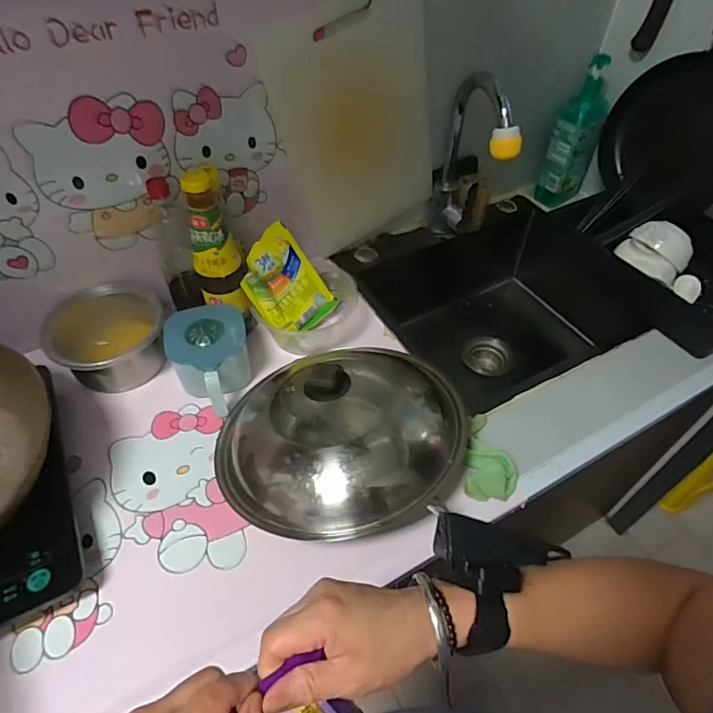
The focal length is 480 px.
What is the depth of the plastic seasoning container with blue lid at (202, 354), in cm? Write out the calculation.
Edges: (221, 304), (221, 418)
Real size ≈ 16.4 cm
Size in pixels = 418 − 304 = 114 px
Depth = focal length × real size / size in pixels = 480 × 16.4 / 114 = 69.1 cm
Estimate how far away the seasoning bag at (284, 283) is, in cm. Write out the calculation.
Edges: (254, 242), (313, 327)
Real size ≈ 16.1 cm
Size in pixels = √((313 − 254)² + (327 − 242)²) = 103 px
Depth = focal length × real size / size in pixels = 480 × 16.1 / 103 = 75.0 cm
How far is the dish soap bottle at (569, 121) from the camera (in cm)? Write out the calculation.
Edges: (602, 53), (551, 208)
Real size ≈ 31.8 cm
Size in pixels = √((602 − 551)² + (208 − 53)²) = 163 px
Depth = focal length × real size / size in pixels = 480 × 31.8 / 163 = 93.6 cm
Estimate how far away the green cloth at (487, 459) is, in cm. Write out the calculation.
Edges: (485, 415), (474, 500)
Real size ≈ 11.3 cm
Size in pixels = √((485 − 474)² + (500 − 415)²) = 86 px
Depth = focal length × real size / size in pixels = 480 × 11.3 / 86 = 63.1 cm
